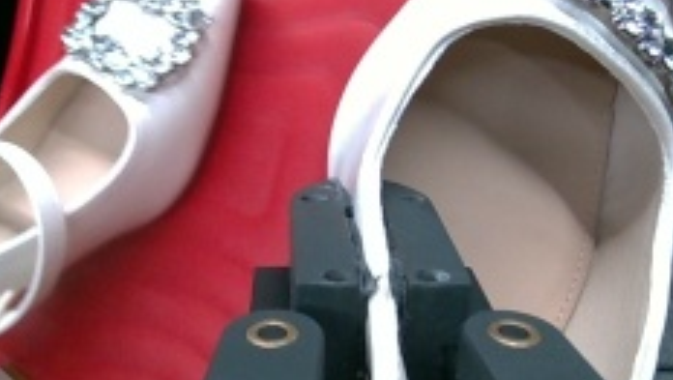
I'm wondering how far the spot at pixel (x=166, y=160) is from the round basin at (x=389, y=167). No round basin in view.
